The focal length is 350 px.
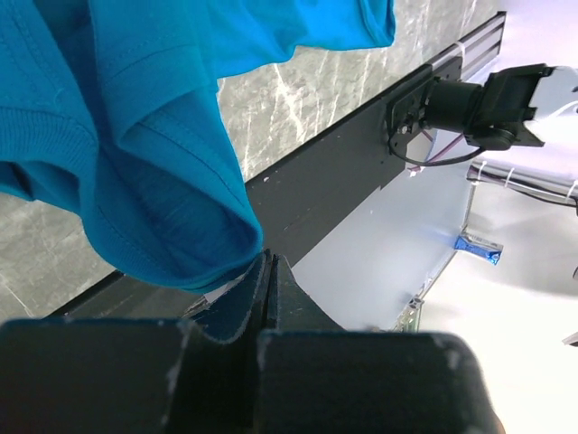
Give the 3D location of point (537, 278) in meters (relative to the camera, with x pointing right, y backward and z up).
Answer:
(0.611, -0.854, -0.145)

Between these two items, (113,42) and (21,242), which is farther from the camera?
(21,242)

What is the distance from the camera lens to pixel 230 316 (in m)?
0.082

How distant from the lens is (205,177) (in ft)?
0.448

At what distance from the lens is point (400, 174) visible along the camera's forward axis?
1.679ft

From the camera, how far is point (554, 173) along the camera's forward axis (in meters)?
0.679

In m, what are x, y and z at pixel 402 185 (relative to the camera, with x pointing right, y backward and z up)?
(0.173, -0.532, 0.050)

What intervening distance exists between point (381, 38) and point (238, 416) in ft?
1.202

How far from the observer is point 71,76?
0.417 ft

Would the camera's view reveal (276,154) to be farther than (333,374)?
Yes

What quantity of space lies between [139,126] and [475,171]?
2.569ft

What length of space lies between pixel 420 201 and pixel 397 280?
0.162 m

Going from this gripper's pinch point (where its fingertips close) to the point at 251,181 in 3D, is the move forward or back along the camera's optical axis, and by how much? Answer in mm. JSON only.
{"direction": "forward", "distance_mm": 154}

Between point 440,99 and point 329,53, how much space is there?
0.207m

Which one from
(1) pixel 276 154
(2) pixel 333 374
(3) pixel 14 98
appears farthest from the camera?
(1) pixel 276 154

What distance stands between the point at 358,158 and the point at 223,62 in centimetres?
22.2

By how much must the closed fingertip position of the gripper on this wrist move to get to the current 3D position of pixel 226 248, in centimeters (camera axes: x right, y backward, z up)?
(-2.0, 0.2, 0.6)

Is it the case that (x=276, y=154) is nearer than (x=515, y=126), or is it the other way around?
(x=276, y=154)

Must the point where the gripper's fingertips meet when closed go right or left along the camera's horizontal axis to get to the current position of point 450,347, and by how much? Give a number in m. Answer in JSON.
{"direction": "right", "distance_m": 0.021}

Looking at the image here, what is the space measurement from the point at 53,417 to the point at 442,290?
3.633ft

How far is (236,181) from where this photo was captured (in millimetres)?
145

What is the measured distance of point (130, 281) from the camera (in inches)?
9.64

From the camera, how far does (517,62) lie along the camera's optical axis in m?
0.638

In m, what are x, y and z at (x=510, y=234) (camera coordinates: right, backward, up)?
(0.548, -0.861, -0.038)

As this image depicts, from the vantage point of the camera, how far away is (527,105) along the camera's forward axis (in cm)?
36.9

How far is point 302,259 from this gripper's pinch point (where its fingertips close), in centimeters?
24.9

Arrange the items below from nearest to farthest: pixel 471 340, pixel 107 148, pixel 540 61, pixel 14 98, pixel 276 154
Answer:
pixel 14 98, pixel 107 148, pixel 276 154, pixel 540 61, pixel 471 340
